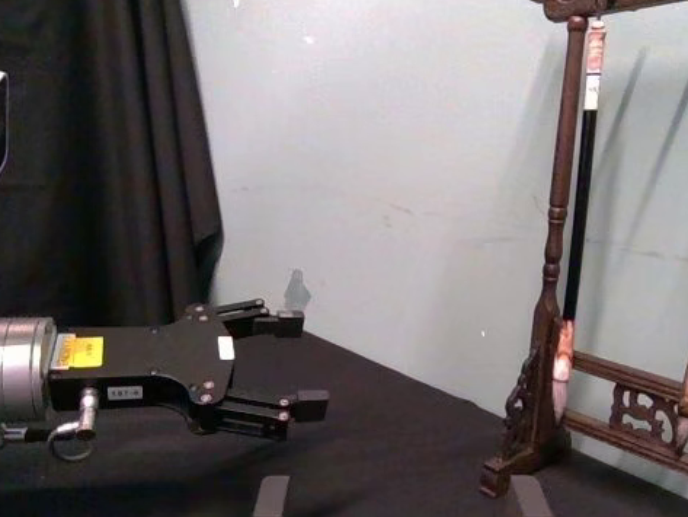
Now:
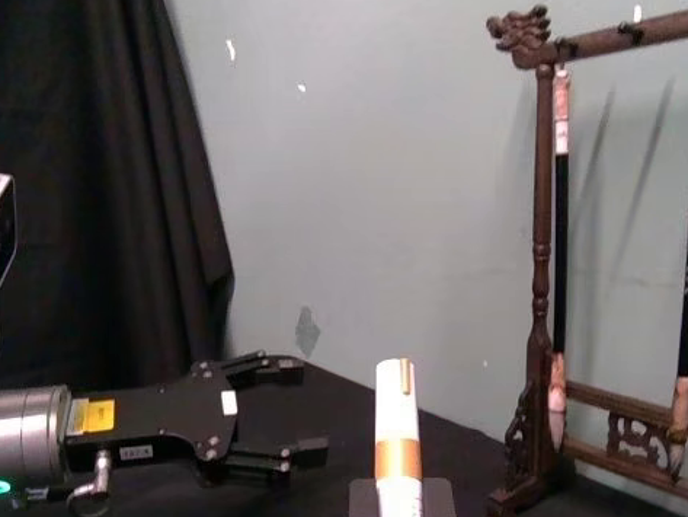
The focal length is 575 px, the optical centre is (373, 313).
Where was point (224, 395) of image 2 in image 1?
[221, 340]
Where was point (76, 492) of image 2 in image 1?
[59, 430]
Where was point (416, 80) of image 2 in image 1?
[432, 35]
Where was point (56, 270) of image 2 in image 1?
[37, 214]
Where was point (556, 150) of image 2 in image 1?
[584, 107]
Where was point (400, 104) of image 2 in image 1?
[413, 60]
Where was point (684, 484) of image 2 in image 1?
[687, 459]
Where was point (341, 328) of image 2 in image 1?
[333, 292]
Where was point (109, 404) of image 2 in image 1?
[98, 340]
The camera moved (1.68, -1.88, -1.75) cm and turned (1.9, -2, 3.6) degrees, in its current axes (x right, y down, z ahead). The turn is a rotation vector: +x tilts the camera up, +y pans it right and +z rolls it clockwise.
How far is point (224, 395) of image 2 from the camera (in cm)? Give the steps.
Same point in image 1: (221, 340)
Lens distortion: small
Corrected for the turn = (221, 340) rotated by (-1.9, 2, -3.6) degrees = (245, 368)
Disparity in y = 368 - 395 = -27 px
Pixels from centre = 368 - 313 = 55 px
Depth = (focal length * move down - pixels from centre * move ahead) / disparity = (575 * (-1.88) - 55 * (-1.75)) / (-27) = (-1081 - (-96.25)) / (-27) = -984.75 / (-27) = 36.5 cm
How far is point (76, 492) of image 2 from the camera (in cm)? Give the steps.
Same point in image 1: (59, 430)
Lens distortion: small
Corrected for the turn = (59, 430) rotated by (-1.9, 2, -3.6) degrees = (91, 466)
Disparity in y = 466 - 492 = -26 px
Pixels from centre = 466 - 313 = 153 px
Depth = (focal length * move down - pixels from centre * move ahead) / disparity = (575 * (-1.88) - 153 * (-1.75)) / (-26) = (-1081 - (-267.75)) / (-26) = -813.25 / (-26) = 31.3 cm
